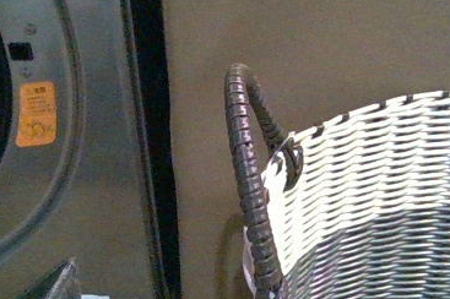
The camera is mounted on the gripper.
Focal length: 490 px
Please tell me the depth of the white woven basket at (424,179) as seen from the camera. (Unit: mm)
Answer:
455 mm
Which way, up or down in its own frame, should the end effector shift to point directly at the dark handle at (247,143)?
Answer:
down
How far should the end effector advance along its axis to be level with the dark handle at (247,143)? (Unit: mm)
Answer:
114 mm
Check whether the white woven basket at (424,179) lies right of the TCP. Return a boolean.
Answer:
true
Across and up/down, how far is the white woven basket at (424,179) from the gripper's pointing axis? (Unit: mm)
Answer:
right: 173 mm, down: 173 mm
